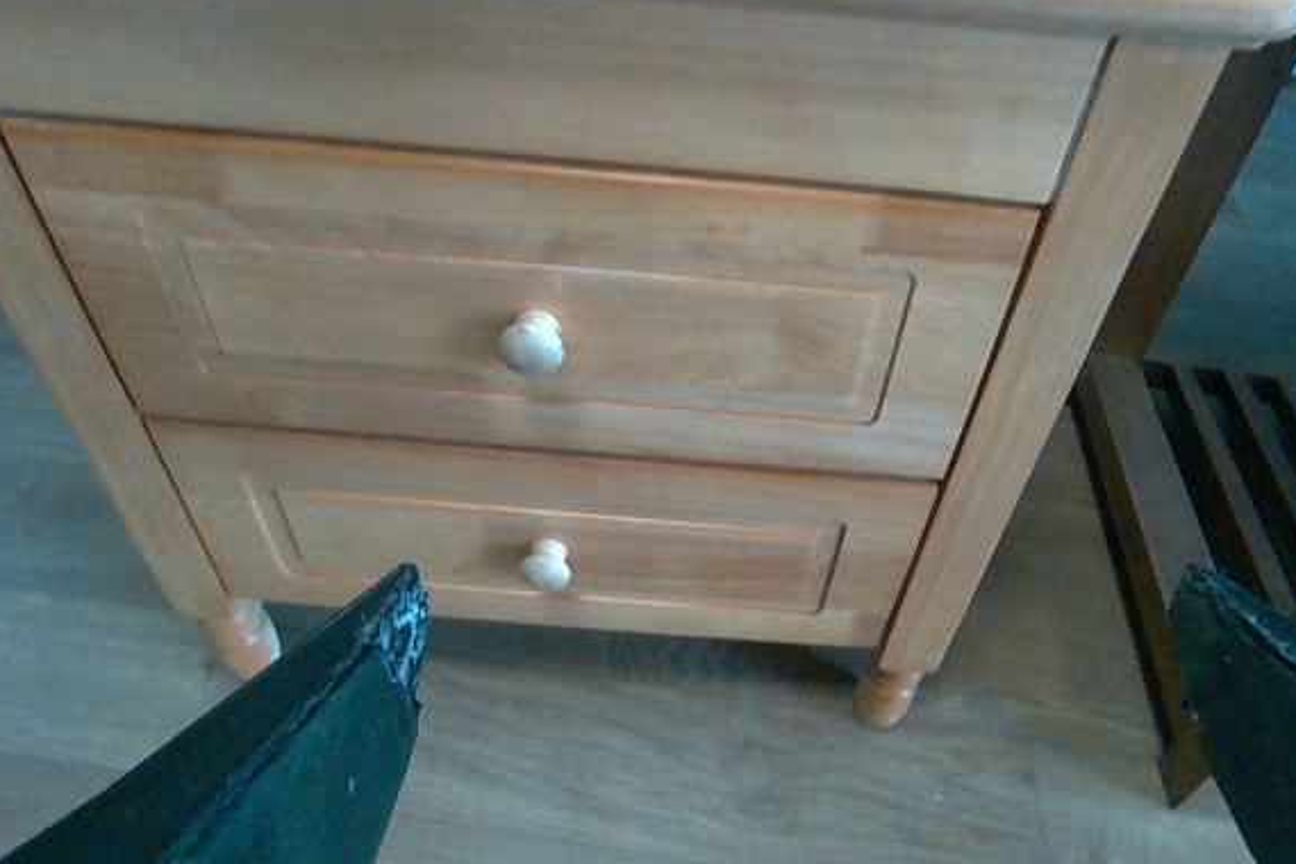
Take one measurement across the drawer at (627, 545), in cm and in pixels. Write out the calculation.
Real size ≈ 36.7 cm
Edges: (189, 509), (905, 568)
Apparent size = √((905 − 189)² + (568 − 509)²) = 718 px
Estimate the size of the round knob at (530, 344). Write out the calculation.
Real size ≈ 2.5 cm
Edges: (530, 310), (530, 374)
Apparent size = 374 − 310 = 64 px
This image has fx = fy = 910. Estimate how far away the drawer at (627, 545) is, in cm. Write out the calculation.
Distance from the camera = focal length × real size / apparent size = 910 × 36.7 / 718 = 46.5 cm
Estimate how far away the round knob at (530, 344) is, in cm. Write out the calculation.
Distance from the camera = focal length × real size / apparent size = 910 × 2.5 / 64 = 35.5 cm
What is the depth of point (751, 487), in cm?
42.7
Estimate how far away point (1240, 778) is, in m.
0.088
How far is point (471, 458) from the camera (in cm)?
42.0
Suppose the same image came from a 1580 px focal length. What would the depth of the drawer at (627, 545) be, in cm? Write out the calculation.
Distance from the camera = focal length × real size / apparent size = 1580 × 36.7 / 718 = 80.8 cm
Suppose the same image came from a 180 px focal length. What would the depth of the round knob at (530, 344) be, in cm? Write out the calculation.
Distance from the camera = focal length × real size / apparent size = 180 × 2.5 / 64 = 7.0 cm
